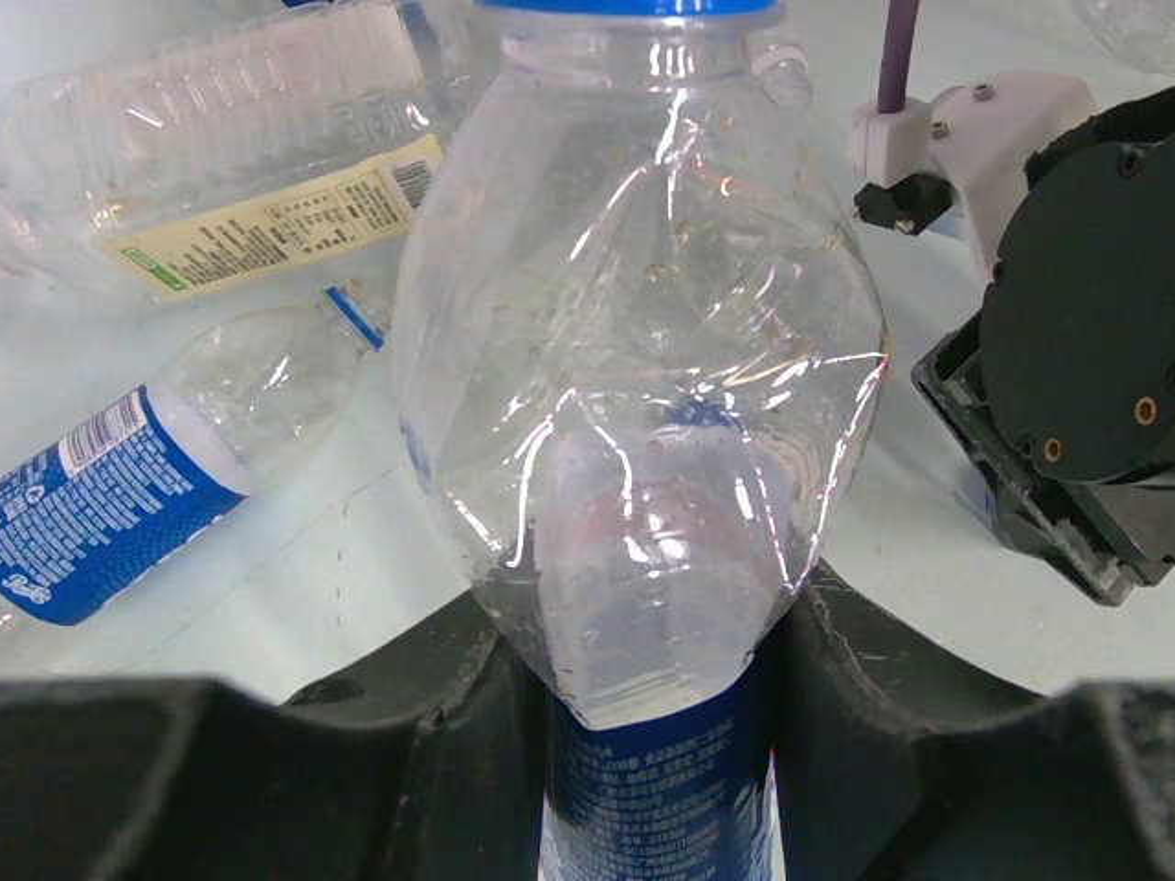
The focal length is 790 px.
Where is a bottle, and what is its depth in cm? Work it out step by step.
Position in the image: (61, 533)
Edge pixels: (94, 417), (181, 544)
Apparent size = √((181 - 94)² + (544 - 417)²) = 154 px
Physical size ≈ 5.6 cm
Depth = focal length × physical size / apparent size = 790 × 5.6 / 154 = 28.7 cm
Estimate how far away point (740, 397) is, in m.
0.089
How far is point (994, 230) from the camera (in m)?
0.207
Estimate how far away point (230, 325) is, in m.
0.315
